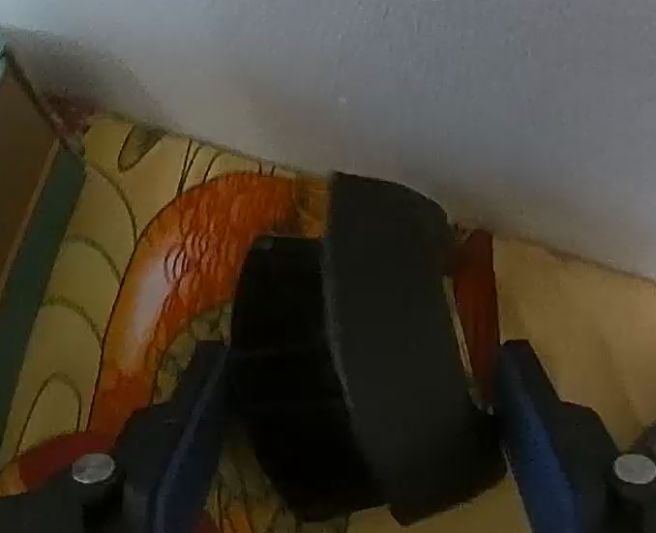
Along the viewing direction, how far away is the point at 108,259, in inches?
Approx. 5.6 in
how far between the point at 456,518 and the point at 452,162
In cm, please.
Approx. 7.8 cm
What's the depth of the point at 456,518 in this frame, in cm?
Approx. 12.4 cm
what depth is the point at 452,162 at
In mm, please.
Approx. 121 mm
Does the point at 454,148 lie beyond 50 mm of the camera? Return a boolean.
True
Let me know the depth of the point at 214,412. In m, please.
Approx. 0.104 m
